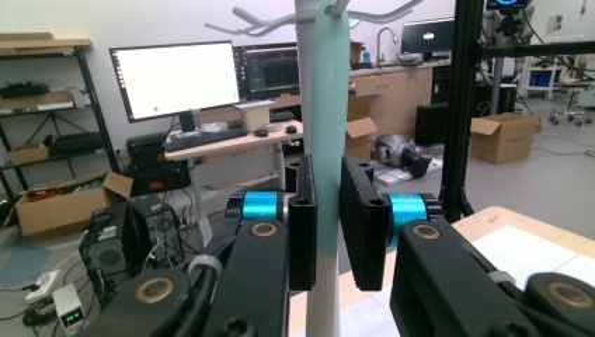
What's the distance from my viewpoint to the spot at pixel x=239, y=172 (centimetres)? 206.0
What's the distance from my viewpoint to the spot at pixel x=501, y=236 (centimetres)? 64.6
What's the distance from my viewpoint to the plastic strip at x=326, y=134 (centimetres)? 10.3
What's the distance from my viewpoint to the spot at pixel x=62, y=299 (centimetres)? 124.6
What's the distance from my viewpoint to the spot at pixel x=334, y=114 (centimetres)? 10.7
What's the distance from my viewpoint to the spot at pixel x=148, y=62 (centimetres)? 149.0
